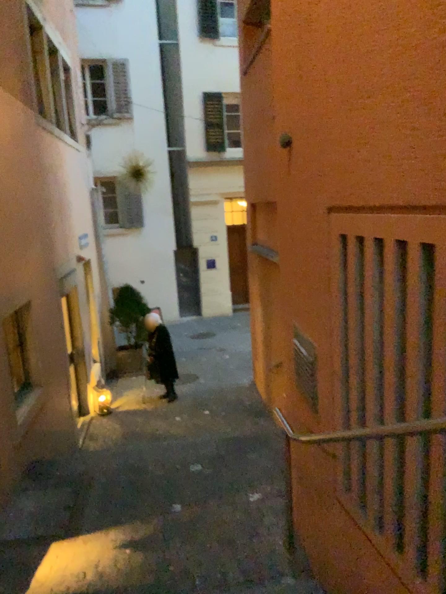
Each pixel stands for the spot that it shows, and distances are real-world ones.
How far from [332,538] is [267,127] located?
2338mm

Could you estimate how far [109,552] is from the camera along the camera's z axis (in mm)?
3199

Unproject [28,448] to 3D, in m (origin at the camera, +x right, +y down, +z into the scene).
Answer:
(-1.73, 1.40, 4.42)

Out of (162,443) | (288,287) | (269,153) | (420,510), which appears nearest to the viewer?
(420,510)

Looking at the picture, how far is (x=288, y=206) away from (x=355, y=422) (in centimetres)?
114

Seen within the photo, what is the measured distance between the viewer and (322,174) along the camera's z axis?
2.07m

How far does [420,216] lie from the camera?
1.48 m

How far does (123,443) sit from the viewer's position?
15.8ft

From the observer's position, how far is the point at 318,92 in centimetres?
204

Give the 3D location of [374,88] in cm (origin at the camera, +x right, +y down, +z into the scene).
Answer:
(50, -67, 163)

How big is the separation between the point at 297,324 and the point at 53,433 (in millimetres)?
3211

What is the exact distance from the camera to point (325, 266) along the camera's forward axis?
85.0 inches

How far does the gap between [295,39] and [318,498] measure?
7.32ft

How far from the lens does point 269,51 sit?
2855 mm

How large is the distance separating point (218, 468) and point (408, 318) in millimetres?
3025

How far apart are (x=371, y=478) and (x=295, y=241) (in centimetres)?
118

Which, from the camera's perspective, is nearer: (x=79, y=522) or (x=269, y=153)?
(x=269, y=153)

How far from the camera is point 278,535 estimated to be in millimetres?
3225

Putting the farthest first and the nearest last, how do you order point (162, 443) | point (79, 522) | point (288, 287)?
point (162, 443) → point (79, 522) → point (288, 287)

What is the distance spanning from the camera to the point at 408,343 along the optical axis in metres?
1.58

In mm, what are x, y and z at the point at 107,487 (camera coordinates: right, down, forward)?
(-930, 1592, 4008)

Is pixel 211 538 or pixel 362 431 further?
pixel 211 538

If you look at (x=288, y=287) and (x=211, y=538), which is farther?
(x=211, y=538)
